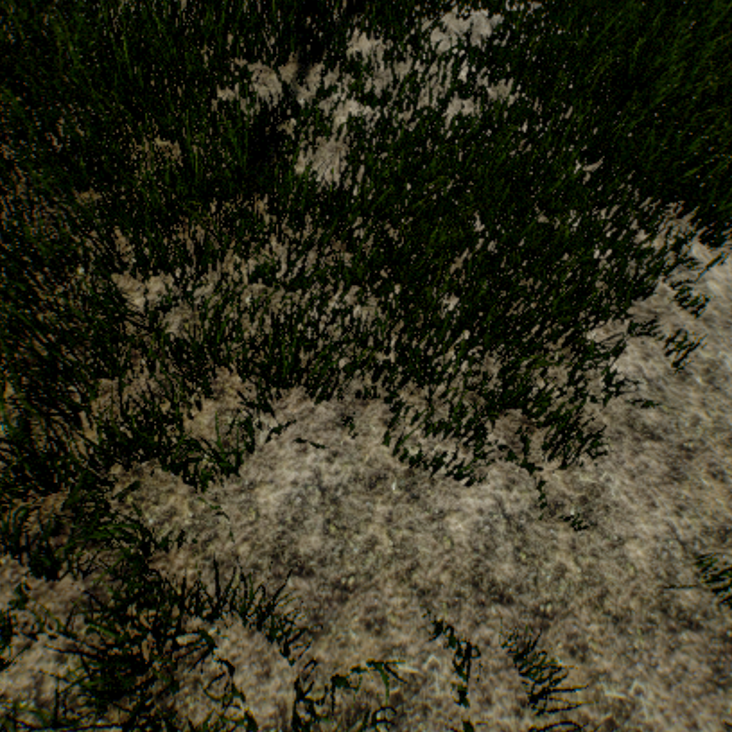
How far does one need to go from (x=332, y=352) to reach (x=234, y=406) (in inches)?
25.8

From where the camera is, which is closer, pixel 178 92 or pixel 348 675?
pixel 348 675

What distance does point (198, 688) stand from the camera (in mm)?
2636

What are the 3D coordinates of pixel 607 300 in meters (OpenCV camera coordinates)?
(1.69, -0.48, 3.98)

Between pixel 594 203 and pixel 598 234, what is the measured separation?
235 millimetres

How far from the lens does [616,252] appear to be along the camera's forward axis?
4183 mm

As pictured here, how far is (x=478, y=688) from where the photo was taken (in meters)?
2.82

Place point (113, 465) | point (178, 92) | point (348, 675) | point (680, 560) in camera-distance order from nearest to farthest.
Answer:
point (348, 675)
point (113, 465)
point (680, 560)
point (178, 92)

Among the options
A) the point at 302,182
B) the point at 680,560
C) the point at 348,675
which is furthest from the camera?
the point at 302,182

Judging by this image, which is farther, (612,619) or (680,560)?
(680,560)

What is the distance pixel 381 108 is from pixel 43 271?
278 cm

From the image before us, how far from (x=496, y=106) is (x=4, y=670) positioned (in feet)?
15.9

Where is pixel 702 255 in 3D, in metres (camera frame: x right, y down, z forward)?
(2.64, -0.89, 4.41)

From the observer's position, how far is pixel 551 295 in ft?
12.6

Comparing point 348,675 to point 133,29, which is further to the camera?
point 133,29

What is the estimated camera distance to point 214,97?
3.94 m

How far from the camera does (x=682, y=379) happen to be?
3821mm

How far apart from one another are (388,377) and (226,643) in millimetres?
1480

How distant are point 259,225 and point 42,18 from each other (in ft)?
7.51

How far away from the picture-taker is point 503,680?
2850 millimetres

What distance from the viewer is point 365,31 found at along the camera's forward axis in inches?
196

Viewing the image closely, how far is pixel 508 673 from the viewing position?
2.87 m

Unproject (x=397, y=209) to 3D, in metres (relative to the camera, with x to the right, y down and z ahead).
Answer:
(0.21, -1.09, 3.82)
